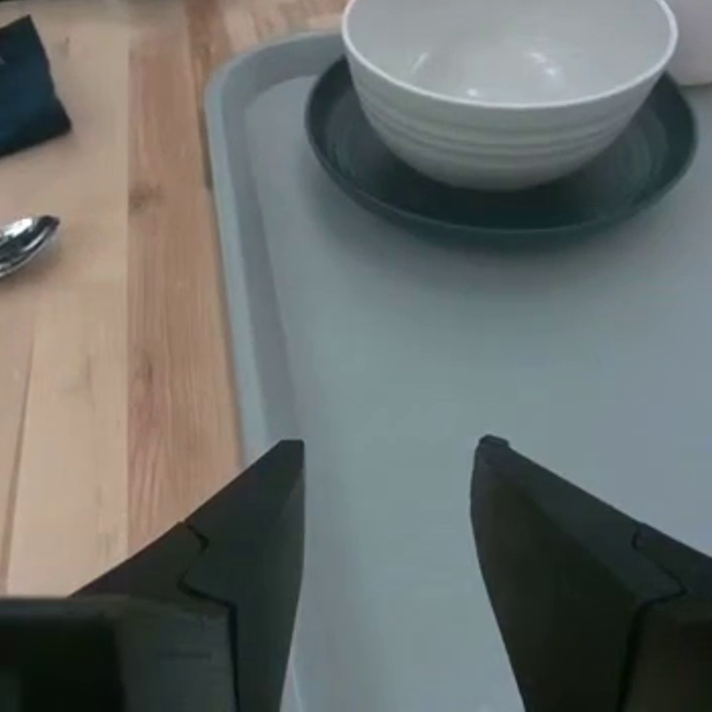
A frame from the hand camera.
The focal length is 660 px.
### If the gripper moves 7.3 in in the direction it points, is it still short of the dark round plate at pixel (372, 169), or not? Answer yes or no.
Yes.

